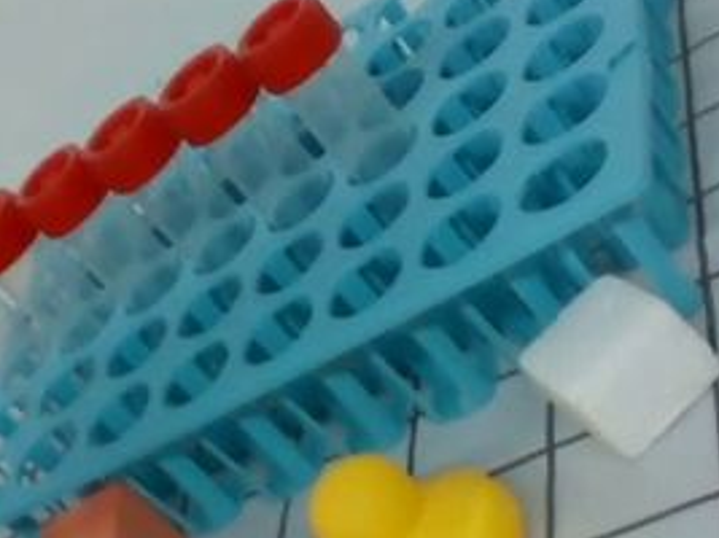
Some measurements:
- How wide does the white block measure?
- 3.9 cm.
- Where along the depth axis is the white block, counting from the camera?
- 40.7 cm.
